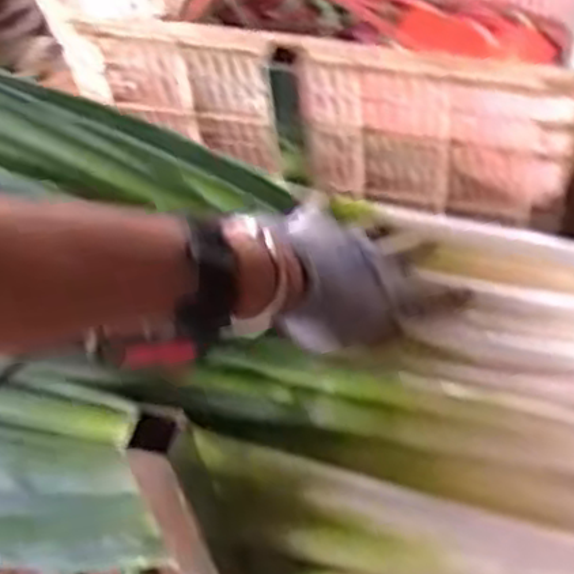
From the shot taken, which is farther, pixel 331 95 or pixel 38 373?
pixel 331 95

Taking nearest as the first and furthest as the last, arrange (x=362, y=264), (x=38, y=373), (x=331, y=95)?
(x=38, y=373) < (x=362, y=264) < (x=331, y=95)

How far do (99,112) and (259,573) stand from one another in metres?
0.313

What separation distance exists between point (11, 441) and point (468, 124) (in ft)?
1.615

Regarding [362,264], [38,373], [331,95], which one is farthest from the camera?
[331,95]

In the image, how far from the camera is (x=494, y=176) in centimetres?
87.5

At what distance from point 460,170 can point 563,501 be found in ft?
1.240

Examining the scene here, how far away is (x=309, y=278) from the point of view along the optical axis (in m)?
0.517

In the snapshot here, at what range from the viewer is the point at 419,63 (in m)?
0.796

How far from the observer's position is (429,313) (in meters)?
0.610

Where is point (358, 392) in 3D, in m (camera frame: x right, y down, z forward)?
(0.044, 0.063, 0.576)

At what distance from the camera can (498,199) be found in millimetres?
901

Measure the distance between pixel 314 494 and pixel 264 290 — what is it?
129 mm

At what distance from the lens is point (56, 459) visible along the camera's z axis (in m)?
0.532

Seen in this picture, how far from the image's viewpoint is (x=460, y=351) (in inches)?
24.12

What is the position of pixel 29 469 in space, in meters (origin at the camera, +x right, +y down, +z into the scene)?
(-0.136, 0.097, 0.529)

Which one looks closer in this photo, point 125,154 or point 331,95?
point 125,154

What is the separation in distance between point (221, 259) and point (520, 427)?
0.798 feet

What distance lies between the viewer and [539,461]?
59.7 cm

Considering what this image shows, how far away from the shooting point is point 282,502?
560 mm

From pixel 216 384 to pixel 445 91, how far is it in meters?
0.375

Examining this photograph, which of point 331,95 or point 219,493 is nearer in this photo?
point 219,493

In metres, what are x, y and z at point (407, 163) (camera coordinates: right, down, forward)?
(0.116, -0.118, 0.895)
